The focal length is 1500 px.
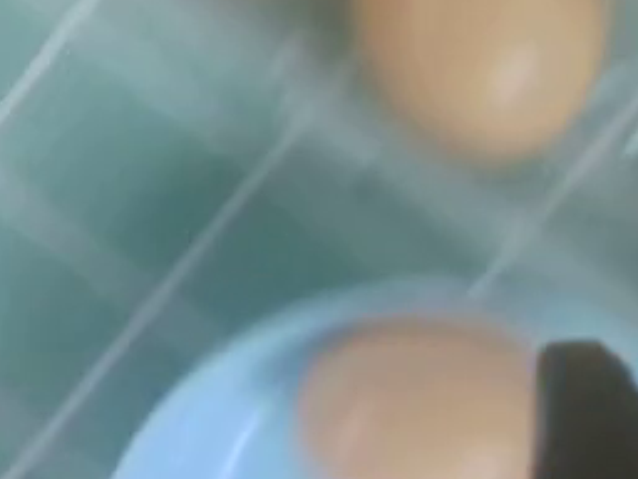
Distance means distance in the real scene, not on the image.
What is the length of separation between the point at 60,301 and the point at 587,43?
0.121 meters

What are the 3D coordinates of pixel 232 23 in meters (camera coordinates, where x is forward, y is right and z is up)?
(0.297, -0.017, 0.043)

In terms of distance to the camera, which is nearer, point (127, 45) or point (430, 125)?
point (430, 125)

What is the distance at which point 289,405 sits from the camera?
0.297 m

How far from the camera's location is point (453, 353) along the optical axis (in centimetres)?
26.5

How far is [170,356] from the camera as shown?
30.6cm

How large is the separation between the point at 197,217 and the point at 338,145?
3.2 cm

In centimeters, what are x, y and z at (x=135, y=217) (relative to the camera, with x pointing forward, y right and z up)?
(30.4, -3.7, 0.5)

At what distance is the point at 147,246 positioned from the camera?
0.998 ft

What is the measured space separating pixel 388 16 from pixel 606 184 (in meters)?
0.068

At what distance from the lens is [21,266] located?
0.307 metres

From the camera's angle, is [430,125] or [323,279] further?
[323,279]

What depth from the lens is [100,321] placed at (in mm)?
307

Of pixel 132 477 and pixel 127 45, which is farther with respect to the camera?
pixel 127 45

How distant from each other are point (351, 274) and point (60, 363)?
0.062 meters

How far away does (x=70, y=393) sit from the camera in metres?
0.309

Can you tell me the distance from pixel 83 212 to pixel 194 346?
0.116 feet

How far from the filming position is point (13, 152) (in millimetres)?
304

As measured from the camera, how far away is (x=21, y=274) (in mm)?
307

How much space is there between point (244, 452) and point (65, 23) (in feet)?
0.306

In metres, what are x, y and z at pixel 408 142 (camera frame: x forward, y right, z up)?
(0.297, 0.018, 0.019)
